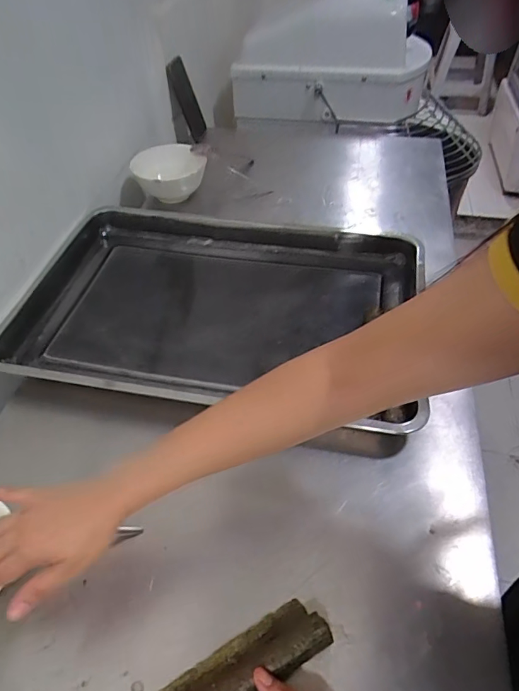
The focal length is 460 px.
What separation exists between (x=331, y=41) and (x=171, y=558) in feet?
4.02

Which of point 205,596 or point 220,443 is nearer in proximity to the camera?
point 220,443

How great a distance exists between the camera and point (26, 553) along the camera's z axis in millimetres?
358

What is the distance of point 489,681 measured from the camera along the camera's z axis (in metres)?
0.38

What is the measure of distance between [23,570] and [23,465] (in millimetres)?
251

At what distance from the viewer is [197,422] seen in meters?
0.39

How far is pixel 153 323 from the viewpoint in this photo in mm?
702

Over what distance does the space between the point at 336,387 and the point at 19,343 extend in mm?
503

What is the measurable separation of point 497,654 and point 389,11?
4.116ft

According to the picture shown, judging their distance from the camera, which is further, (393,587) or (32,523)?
(393,587)

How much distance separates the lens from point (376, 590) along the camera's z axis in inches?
17.26

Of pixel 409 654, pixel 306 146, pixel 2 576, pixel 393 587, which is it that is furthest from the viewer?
pixel 306 146

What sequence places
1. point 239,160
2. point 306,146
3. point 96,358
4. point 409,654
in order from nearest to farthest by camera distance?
1. point 409,654
2. point 96,358
3. point 239,160
4. point 306,146

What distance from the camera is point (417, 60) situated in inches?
44.85

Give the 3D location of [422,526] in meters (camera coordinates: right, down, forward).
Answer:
(0.173, 0.193, 0.481)

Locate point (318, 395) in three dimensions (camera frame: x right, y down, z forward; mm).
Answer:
(46, 41, 366)

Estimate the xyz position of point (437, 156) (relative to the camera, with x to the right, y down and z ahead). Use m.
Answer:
(0.383, -0.405, 1.024)

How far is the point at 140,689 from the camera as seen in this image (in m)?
0.38

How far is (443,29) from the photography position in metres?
2.34

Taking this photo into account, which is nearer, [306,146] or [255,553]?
[255,553]

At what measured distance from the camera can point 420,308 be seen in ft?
1.05

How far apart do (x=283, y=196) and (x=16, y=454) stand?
67.6 cm

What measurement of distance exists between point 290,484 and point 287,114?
40.98 inches
